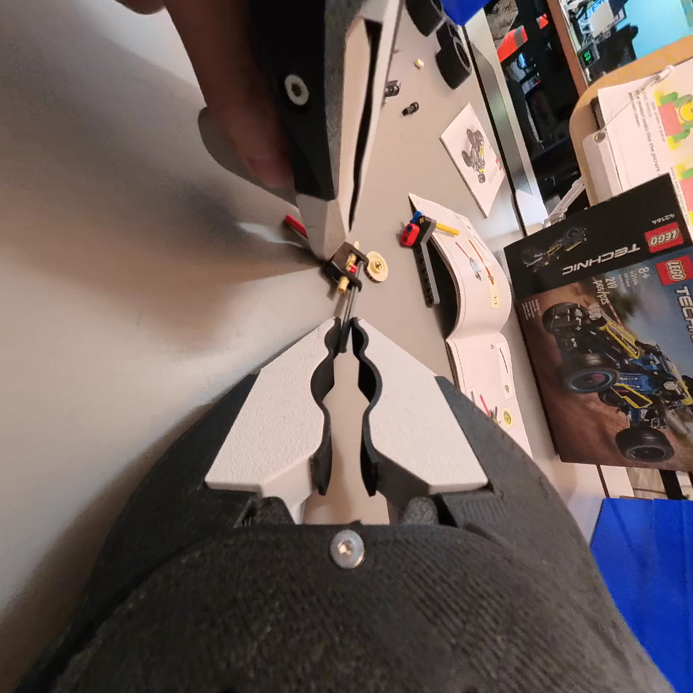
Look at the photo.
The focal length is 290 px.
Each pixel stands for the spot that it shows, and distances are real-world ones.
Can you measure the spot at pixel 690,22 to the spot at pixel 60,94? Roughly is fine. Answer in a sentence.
A string stretched from the spot at pixel 690,22 to the spot at pixel 60,94 would measure 622 centimeters.
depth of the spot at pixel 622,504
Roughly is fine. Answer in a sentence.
The spot at pixel 622,504 appears at a camera distance of 38 centimeters.
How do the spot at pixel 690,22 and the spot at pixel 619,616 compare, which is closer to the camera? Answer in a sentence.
Between the spot at pixel 690,22 and the spot at pixel 619,616, the one closer to the camera is the spot at pixel 619,616.
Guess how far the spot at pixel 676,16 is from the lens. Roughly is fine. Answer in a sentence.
The spot at pixel 676,16 is at a depth of 327 centimeters.
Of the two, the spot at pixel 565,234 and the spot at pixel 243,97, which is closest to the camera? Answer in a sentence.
Weighing the spot at pixel 565,234 against the spot at pixel 243,97 for camera distance, the nearer is the spot at pixel 243,97.
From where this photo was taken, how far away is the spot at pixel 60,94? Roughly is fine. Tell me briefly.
The depth of the spot at pixel 60,94 is 10 centimeters.
